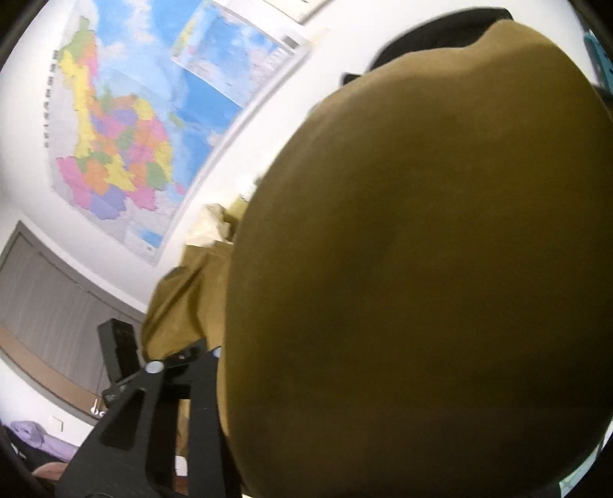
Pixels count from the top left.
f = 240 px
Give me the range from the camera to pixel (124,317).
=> 124 centimetres
